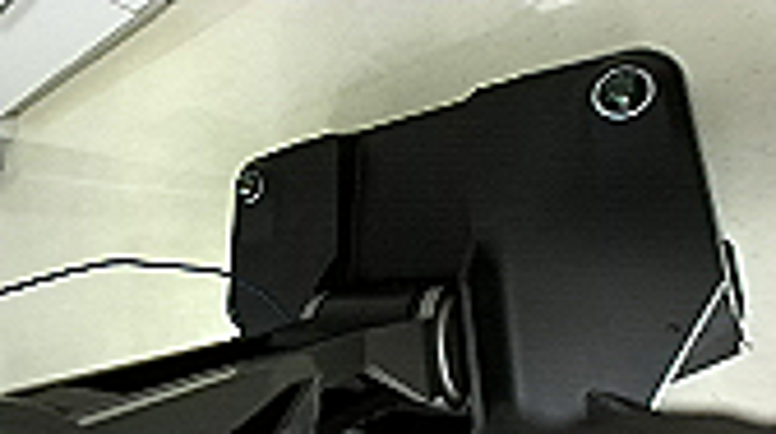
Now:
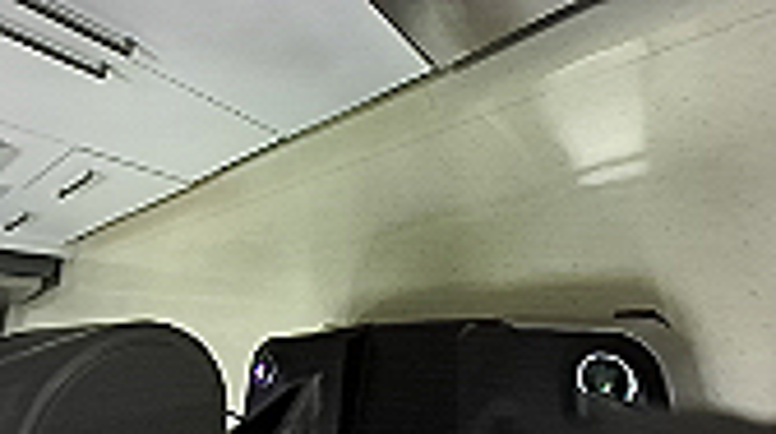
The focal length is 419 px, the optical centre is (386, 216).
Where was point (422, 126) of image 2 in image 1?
out of view
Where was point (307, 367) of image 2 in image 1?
[295, 177]
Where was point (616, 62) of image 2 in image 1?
out of view
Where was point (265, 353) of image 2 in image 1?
[250, 172]
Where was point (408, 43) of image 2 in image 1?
out of view
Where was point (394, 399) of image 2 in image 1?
[394, 187]
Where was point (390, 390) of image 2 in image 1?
[389, 180]
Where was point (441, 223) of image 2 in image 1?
[424, 45]
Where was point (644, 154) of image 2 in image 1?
out of view
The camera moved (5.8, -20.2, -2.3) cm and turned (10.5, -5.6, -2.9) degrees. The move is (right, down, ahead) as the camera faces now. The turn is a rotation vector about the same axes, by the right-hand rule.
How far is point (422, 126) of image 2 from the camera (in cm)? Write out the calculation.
Match in image 1: out of view, so can't triangulate
Depth by eye ≈ 102.1 cm
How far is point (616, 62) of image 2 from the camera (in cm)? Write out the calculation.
Match in image 1: out of view, so can't triangulate
Depth by eye ≈ 80.1 cm
